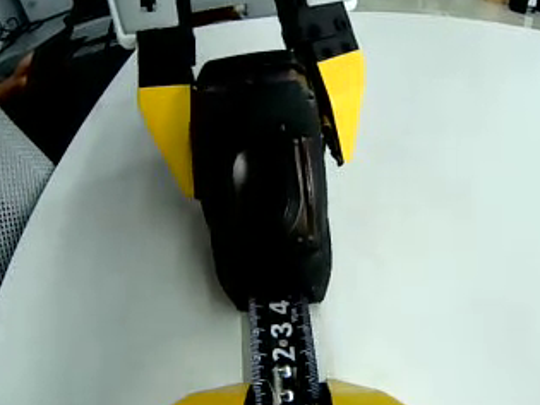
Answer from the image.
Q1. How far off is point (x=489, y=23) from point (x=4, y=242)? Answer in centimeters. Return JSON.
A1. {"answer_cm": 63.8}

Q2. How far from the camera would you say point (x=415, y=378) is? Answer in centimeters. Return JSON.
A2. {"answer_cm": 11.9}

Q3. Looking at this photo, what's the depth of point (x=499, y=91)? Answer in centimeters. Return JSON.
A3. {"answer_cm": 27.0}

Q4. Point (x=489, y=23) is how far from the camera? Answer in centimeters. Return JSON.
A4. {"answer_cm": 42.9}

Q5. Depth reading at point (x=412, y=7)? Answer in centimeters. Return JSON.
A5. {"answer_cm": 276.2}

